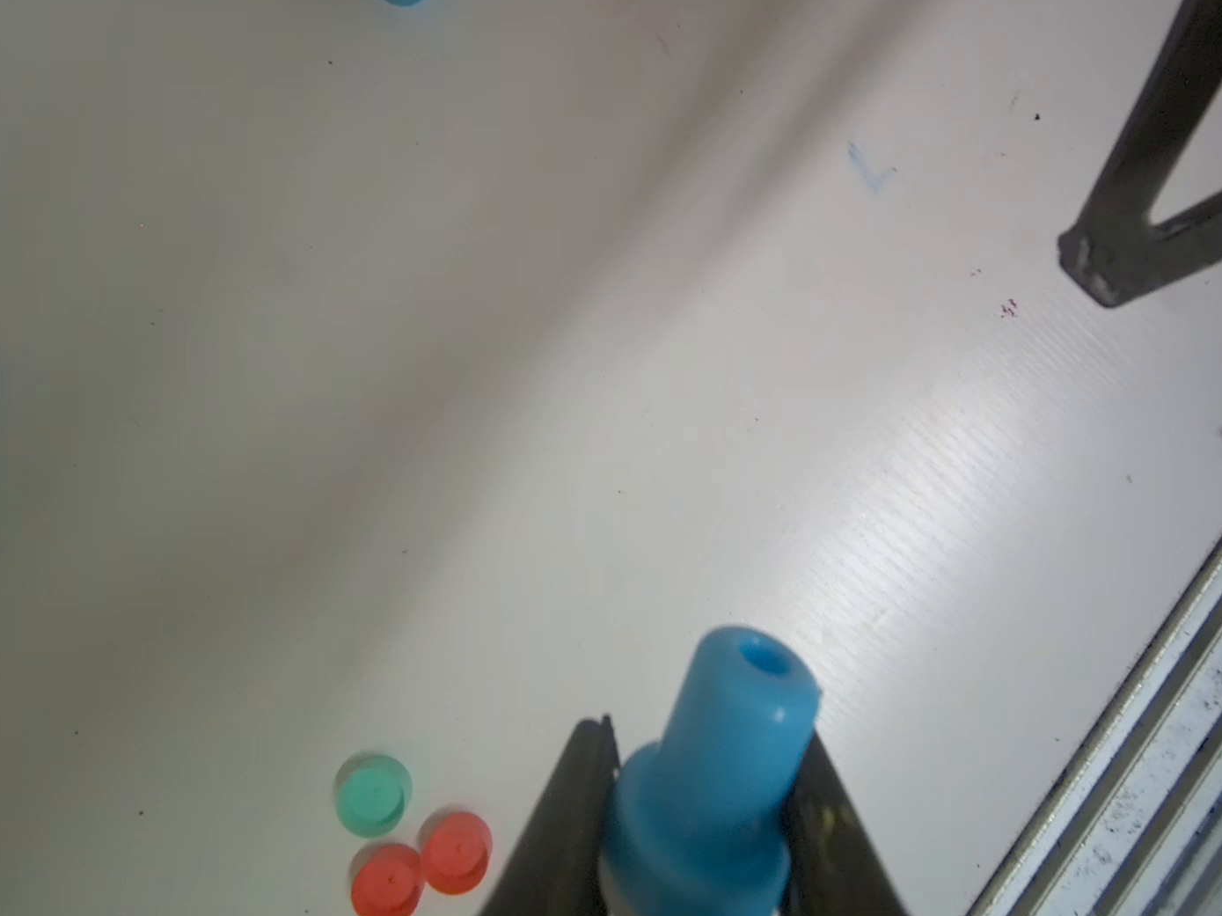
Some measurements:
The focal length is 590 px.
**Which side of the blue cap at x=694, y=872 is the green cap at x=372, y=799 on, right or left?**
left

**To slide the blue cap at x=694, y=872 toward the red cap at x=390, y=879, which way should I push it, right or left, from the camera's view?**
left

**If the red cap at x=390, y=879 is ranked as more distant from the camera than the blue cap at x=694, y=872, is that ranking wrong or correct?**
correct

**Suppose you list the objects from nearest to farthest relative to the camera. Is the red cap at x=390, y=879 listed earlier than the blue cap at x=694, y=872?**
no

